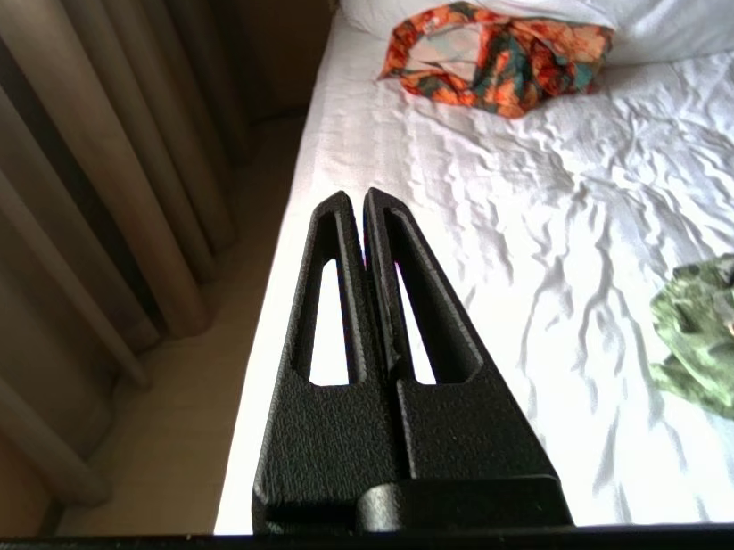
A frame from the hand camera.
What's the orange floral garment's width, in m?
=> 0.183 meters
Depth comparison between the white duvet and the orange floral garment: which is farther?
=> The orange floral garment
